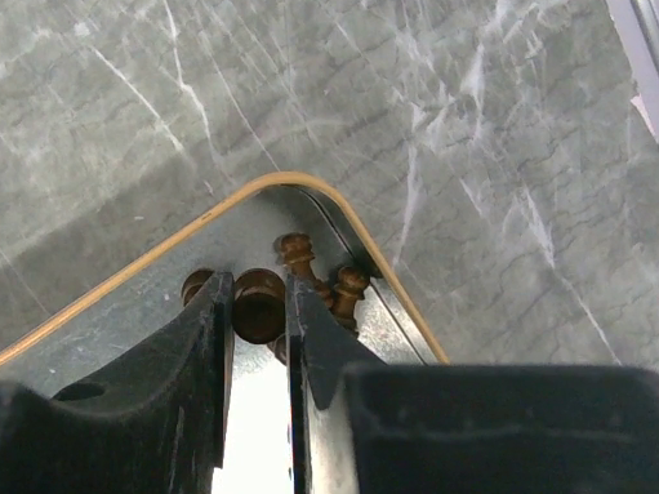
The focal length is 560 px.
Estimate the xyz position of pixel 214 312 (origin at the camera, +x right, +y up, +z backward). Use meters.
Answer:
(-0.025, -0.014, -0.118)

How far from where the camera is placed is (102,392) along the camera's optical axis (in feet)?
0.24

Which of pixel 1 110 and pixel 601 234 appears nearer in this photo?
pixel 1 110

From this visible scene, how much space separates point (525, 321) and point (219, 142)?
13.5 cm

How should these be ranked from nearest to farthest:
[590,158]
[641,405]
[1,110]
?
[641,405]
[1,110]
[590,158]

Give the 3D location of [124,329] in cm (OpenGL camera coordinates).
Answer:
(-7.4, -3.0, -19.8)

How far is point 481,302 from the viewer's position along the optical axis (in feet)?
0.72

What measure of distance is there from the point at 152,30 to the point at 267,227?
3.26 inches

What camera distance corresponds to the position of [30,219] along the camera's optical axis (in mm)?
192

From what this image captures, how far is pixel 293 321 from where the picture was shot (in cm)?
11.2

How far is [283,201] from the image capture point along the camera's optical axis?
203 mm

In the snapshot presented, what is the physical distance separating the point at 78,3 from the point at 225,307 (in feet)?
0.45

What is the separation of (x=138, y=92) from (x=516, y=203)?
0.15 meters

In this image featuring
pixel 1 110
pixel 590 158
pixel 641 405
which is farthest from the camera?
pixel 590 158

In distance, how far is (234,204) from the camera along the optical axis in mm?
199

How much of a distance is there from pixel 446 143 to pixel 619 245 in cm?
8.0

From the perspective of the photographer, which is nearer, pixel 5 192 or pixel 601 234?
pixel 5 192

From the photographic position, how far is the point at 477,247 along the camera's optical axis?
0.22 metres

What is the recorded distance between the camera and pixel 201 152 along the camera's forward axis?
0.656ft

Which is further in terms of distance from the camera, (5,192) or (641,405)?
(5,192)

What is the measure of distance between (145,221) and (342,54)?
95 millimetres

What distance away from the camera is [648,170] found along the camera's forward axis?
22.7 centimetres

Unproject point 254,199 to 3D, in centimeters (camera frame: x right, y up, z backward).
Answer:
(-2.8, 1.7, -20.1)
